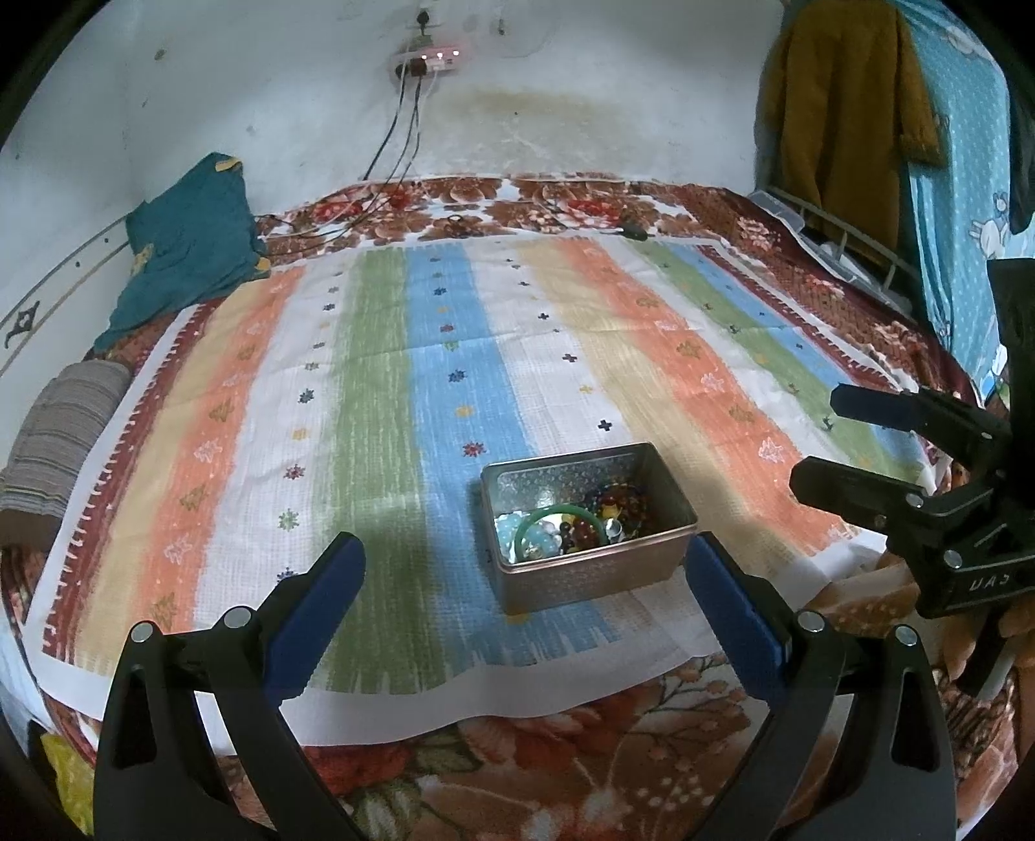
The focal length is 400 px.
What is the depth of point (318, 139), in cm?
75.9
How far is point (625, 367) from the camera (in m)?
0.494
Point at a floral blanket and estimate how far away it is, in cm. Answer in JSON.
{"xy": [518, 764], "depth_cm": 14.3}
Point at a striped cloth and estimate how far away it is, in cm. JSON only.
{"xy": [389, 389], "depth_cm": 44.3}
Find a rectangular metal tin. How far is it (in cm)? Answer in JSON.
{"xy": [586, 570], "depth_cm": 24.5}
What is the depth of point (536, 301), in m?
0.605
